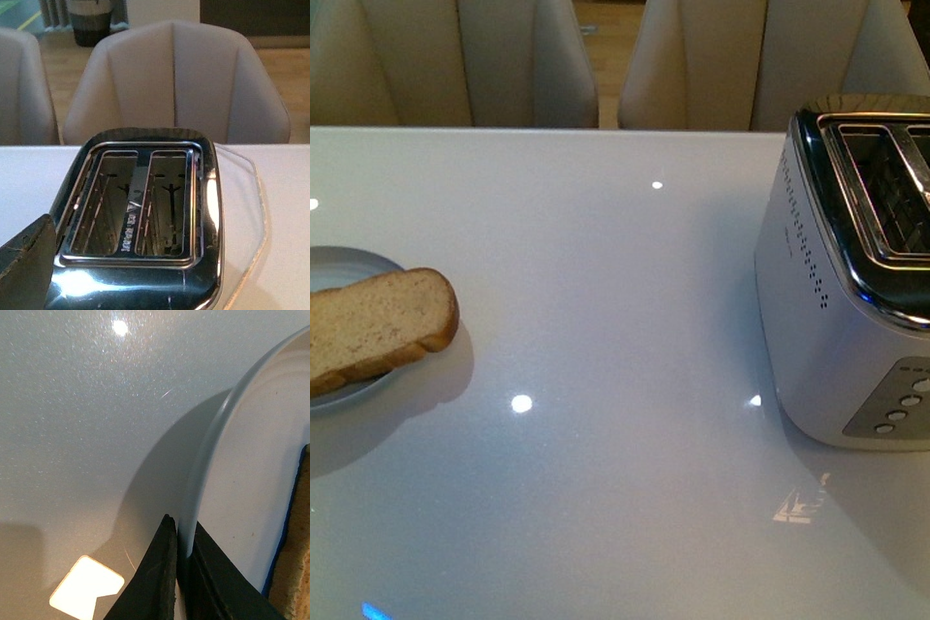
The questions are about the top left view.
How far do I shift left or right to line up with the toaster at column 137, row 229?
=> 0.046m to the left
What forward advance puts the fingertips level with the toaster at column 137, row 229?
=> 0.176m
